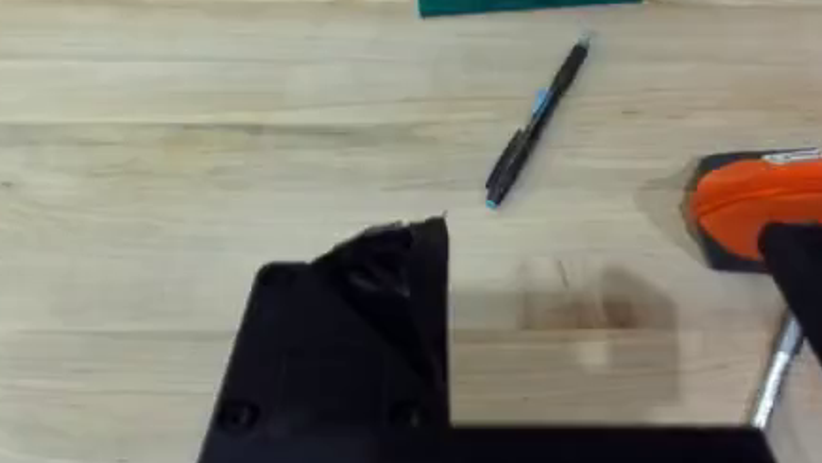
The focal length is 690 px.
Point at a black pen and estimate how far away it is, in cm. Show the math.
Pixel: (535, 123)
Edges: (487, 203), (582, 38)
Span in pixels = √((582 - 487)² + (203 - 38)²) = 190 px
Physical span ≈ 13.5 cm
Distance from the camera = focal length · physical span / span in pixels = 690 · 13.5 / 190 = 49.0 cm
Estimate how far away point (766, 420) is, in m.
0.42
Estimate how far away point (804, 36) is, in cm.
49.0
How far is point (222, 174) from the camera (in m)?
0.46
